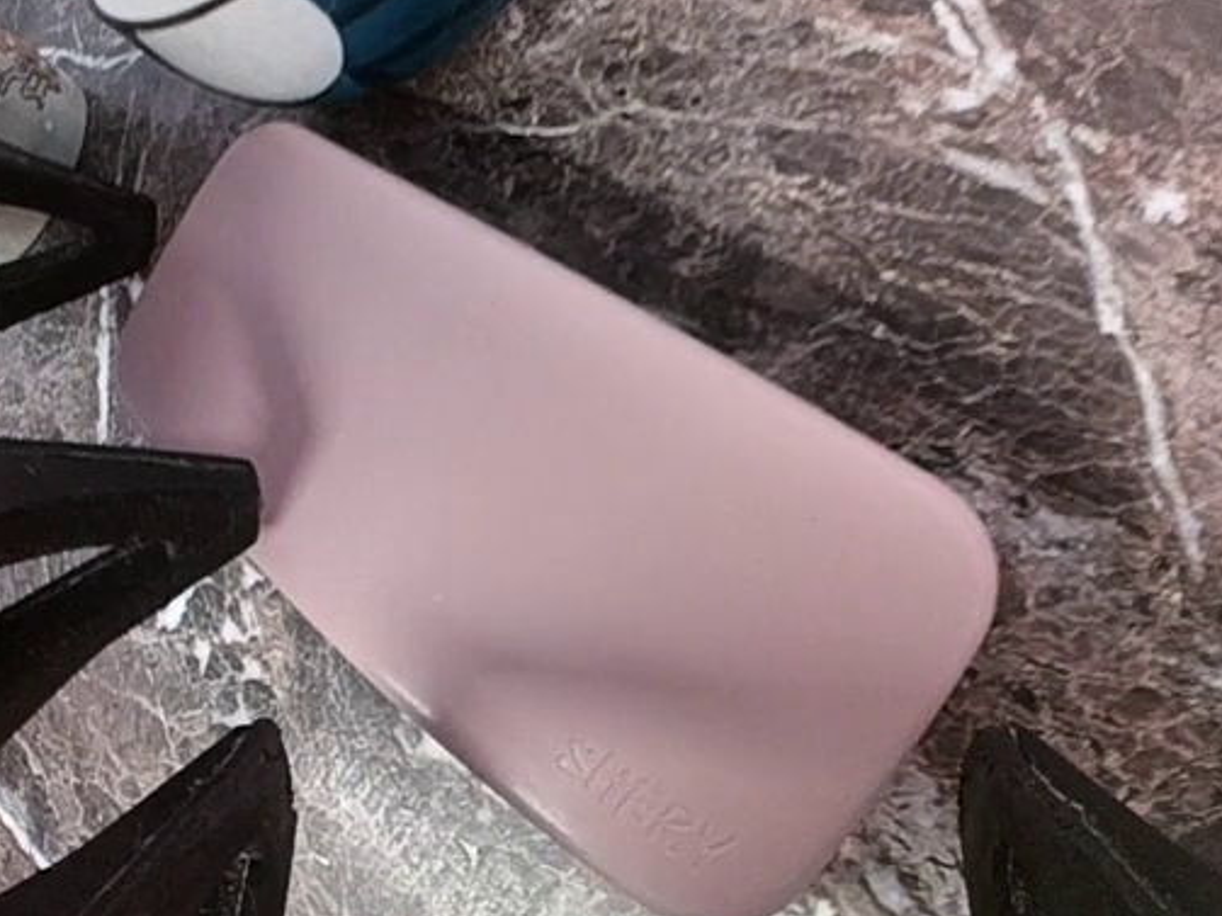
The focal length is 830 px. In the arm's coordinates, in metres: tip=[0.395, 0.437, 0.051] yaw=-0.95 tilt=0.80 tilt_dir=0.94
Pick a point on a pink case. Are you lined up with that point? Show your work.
Pink case: pixel (681, 608)
Where the gripper would land if it went straight down: (640, 776)
Error right in the image ≈ 0.006 m
Error up in the image ≈ 0.022 m
Image right, in the arm's axes = (cos(yaw), sin(yaw)) = (cos(-0.95), sin(-0.95)) = (0.582, -0.813)
Image up, in the arm's axes = (-sin(yaw), cos(yaw)) = (0.813, 0.582)
Move = error right × image right + error up × image up = 0.006 × (0.582, -0.813) + 0.022 × (0.813, 0.582) = (0.021, 0.008) m
Goal = tip + move = (0.395, 0.437) + (0.021, 0.008) = (0.416, 0.445) m
Distance to move = √(0.021² + 0.008²) = 0.022 m
Lined up (within 0.02 m)? 0.022 ≥ 0.02, so no
